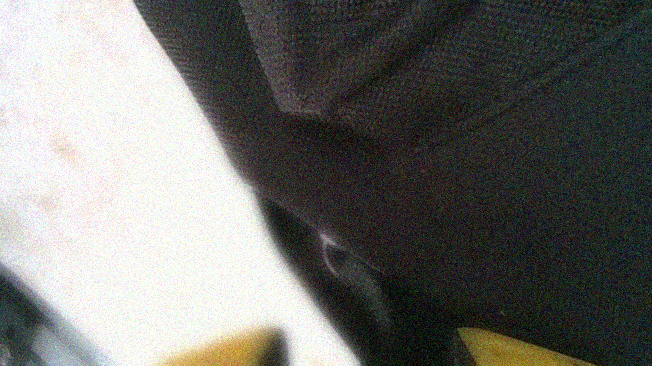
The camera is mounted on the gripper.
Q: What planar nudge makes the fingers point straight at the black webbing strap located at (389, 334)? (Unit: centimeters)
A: 0.4 centimetres to the right, then 0.1 centimetres up
